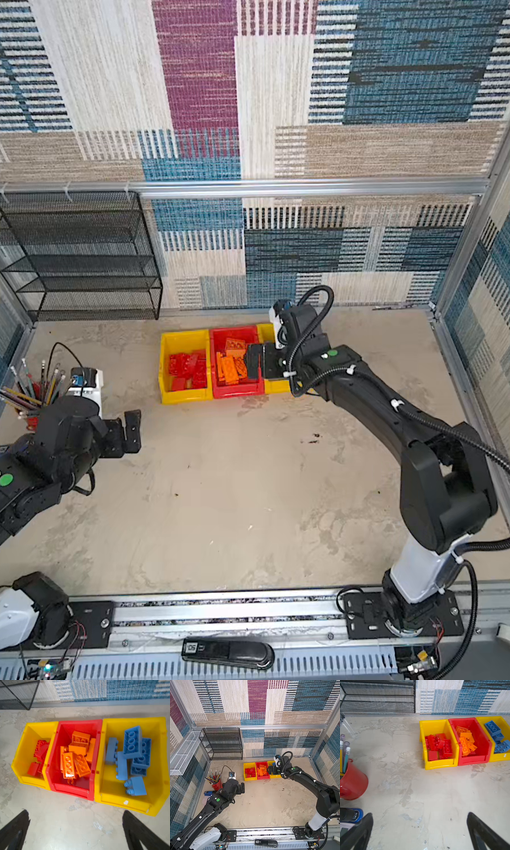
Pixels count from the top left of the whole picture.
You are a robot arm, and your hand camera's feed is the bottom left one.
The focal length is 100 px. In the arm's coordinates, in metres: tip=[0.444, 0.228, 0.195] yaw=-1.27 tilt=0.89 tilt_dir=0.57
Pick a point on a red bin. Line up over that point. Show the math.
Red bin: pixel (74, 793)
Where the gripper would land: (96, 810)
Gap right in the image ≈ -0.051 m
Gap up in the image ≈ 0.039 m
Image right, in the arm's axes = (cos(yaw), sin(yaw)) = (cos(-1.27), sin(-1.27)) = (0.296, -0.955)
Image up, in the arm's axes = (-sin(yaw), cos(yaw)) = (0.955, 0.296)
Move = gap right × image right + gap up × image up = -0.051 × (0.296, -0.955) + 0.039 × (0.955, 0.296) = (0.022, 0.060) m
Goal = tip + move = (0.444, 0.228) + (0.022, 0.060) = (0.466, 0.288) m
Distance to move = √(0.022² + 0.060²) = 0.064 m
Lined up before moving (within 0.02 m)? 0.064 ≥ 0.02, so no
